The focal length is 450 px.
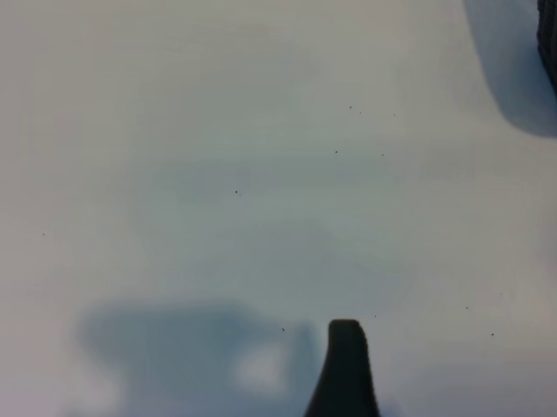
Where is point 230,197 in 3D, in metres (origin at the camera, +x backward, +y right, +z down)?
(-0.350, -0.037, -0.008)

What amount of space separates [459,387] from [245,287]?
0.149 metres

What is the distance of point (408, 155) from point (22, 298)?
302 mm

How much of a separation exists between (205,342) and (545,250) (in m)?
0.242

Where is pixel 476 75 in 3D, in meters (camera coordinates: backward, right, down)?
(-0.397, 0.174, -0.117)

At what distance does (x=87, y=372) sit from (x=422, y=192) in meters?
0.263

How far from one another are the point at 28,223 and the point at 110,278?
0.083 meters

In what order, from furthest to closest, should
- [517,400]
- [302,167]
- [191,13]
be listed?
[191,13], [302,167], [517,400]

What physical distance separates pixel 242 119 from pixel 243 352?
191 mm

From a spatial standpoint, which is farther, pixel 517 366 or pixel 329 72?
pixel 329 72

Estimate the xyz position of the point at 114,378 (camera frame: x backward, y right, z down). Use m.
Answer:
(-0.292, -0.103, 0.107)

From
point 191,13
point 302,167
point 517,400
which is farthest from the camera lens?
point 191,13

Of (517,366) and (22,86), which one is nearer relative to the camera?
(517,366)

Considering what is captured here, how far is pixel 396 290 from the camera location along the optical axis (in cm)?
31.1

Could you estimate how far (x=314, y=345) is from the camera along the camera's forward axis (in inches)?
11.66

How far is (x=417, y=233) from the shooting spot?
0.329 metres

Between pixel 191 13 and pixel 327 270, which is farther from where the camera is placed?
pixel 191 13

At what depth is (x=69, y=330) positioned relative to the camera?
30.8cm

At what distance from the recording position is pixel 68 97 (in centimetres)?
40.5

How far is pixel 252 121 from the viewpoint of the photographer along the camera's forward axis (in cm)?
38.4

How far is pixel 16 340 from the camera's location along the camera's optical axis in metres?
0.307

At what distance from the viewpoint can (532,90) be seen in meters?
0.386

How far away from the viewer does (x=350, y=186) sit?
350 mm
